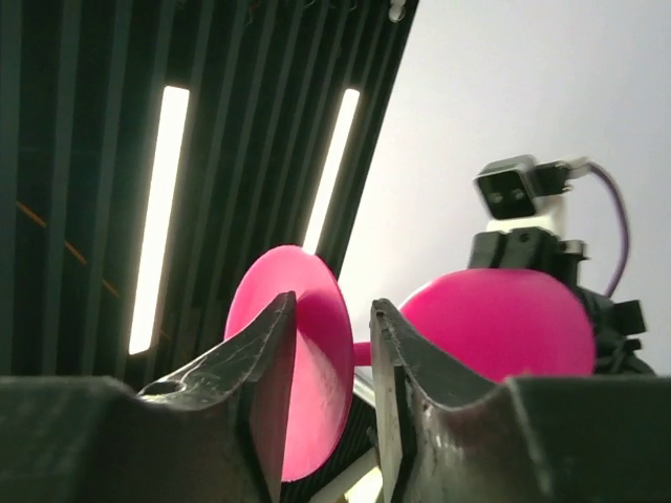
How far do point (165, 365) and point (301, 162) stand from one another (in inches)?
46.89

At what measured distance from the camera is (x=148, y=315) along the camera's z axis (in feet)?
6.338

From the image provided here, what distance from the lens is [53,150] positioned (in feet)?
4.691

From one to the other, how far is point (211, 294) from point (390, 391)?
220.7 cm

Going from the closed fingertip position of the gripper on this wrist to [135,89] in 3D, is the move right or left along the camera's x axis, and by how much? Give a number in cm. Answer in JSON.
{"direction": "left", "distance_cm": 70.7}

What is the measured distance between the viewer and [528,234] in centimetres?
29.9

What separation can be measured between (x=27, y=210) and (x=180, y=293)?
725mm

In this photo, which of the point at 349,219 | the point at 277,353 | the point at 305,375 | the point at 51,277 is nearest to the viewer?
the point at 277,353

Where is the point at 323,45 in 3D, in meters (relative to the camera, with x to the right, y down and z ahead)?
(-0.055, -0.960, 2.110)

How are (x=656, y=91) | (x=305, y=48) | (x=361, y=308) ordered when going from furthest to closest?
1. (x=305, y=48)
2. (x=361, y=308)
3. (x=656, y=91)

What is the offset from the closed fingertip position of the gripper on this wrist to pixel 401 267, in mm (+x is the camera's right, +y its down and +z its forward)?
(125, 14, 711)

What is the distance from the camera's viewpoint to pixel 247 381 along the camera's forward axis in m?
0.076

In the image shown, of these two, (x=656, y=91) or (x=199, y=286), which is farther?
(x=199, y=286)

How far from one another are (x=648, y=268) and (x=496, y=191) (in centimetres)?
43.4

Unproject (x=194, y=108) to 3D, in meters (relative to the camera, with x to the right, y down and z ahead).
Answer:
(-0.553, -0.562, 1.784)

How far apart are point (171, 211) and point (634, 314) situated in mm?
1738

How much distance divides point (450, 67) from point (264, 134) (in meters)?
1.425

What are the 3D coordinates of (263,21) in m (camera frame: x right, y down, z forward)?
(-0.287, -0.921, 1.813)

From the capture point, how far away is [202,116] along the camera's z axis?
1.827 metres

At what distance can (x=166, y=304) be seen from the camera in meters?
2.061

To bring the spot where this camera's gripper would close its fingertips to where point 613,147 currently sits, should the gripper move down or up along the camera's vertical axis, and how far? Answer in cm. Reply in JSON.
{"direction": "up", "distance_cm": 16.3}

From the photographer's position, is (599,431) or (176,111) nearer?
(599,431)

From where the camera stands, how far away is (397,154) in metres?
0.830

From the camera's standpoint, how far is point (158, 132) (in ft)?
5.432

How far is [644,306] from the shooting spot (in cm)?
63.0

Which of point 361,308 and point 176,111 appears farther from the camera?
point 176,111

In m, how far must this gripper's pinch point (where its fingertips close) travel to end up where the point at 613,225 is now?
0.633
